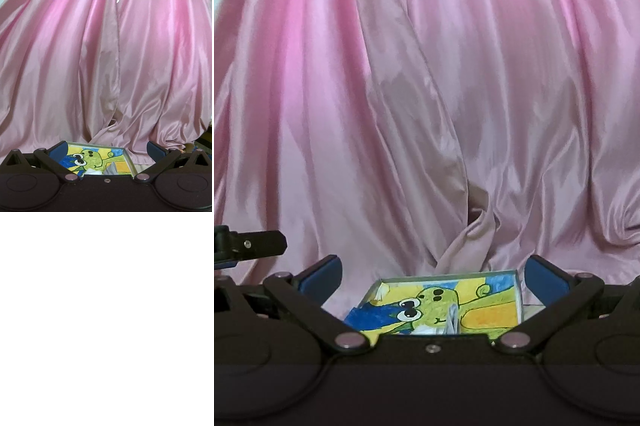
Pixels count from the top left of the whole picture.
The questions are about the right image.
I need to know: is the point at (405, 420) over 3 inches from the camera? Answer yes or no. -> no
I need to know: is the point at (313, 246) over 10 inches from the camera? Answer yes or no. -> yes
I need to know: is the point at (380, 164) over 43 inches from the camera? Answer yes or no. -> no
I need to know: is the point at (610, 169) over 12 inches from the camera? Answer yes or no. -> yes
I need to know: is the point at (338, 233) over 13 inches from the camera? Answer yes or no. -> yes
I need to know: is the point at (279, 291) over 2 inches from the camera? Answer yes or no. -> yes
